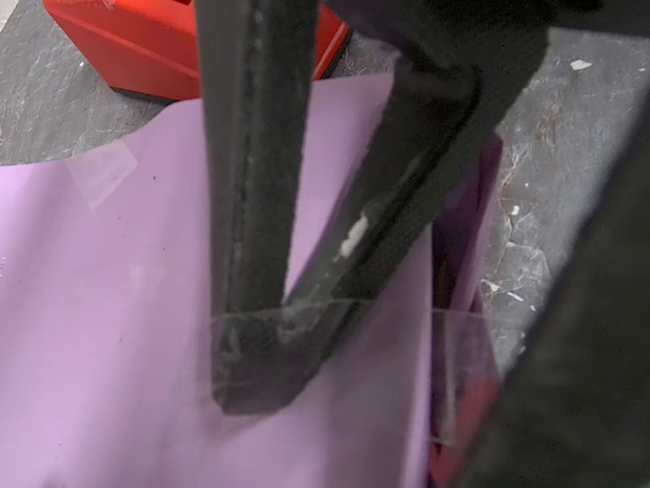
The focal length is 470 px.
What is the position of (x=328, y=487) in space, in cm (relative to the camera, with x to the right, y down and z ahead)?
(0.0, 3.7, 7.5)

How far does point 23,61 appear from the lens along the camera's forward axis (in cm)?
36.0

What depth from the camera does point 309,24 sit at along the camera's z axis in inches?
2.23

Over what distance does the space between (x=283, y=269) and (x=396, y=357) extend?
0.090 feet

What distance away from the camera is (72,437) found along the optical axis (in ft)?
0.31

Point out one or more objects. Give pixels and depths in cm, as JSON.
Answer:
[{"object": "paper", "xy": [22, 327], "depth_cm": 11.5}]

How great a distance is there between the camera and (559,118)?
0.602ft

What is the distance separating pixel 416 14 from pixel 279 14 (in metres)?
0.02

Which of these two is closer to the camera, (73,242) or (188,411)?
(188,411)

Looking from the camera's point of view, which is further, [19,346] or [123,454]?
[19,346]

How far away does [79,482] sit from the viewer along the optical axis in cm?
8.9

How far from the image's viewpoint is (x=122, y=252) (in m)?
0.11

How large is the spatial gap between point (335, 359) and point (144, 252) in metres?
0.06

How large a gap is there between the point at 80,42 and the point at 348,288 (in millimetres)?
253

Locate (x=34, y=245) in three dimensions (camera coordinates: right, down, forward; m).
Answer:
(-0.088, 0.000, 0.128)

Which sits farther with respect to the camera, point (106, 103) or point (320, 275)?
point (106, 103)

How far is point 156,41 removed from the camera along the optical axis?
0.717 ft

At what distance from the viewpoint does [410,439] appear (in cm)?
7.8
